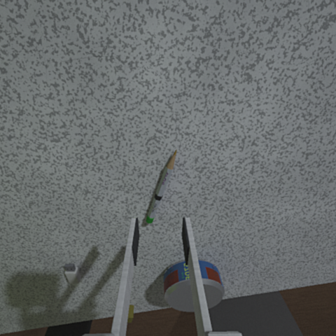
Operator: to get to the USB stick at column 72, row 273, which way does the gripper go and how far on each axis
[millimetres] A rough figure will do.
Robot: left 124, down 150 and forward 51
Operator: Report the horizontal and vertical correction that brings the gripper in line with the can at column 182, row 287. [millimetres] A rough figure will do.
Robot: right 28 and down 144
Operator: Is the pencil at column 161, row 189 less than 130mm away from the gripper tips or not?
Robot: Yes
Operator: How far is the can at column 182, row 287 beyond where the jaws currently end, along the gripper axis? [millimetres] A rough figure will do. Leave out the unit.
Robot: 29
